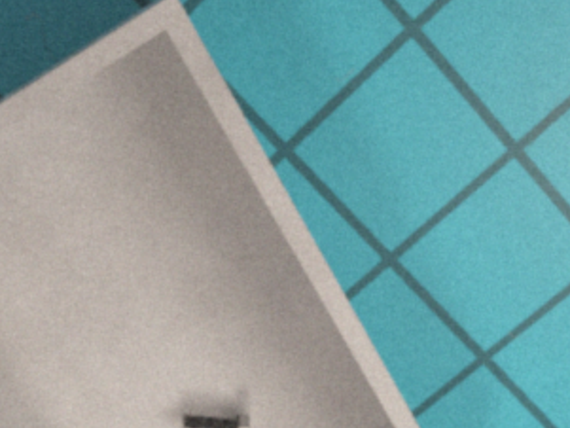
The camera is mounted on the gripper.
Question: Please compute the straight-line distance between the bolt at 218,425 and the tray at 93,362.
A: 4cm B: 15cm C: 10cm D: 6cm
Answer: A

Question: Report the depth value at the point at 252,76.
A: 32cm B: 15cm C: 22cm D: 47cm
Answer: C

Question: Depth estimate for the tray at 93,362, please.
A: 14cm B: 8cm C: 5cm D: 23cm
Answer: D

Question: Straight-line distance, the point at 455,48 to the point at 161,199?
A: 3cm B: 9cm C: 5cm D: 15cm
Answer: B

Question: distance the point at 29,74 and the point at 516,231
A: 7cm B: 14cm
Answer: B

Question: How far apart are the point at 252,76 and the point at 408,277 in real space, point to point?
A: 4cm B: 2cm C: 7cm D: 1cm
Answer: C

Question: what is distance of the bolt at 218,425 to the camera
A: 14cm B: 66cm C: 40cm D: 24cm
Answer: D

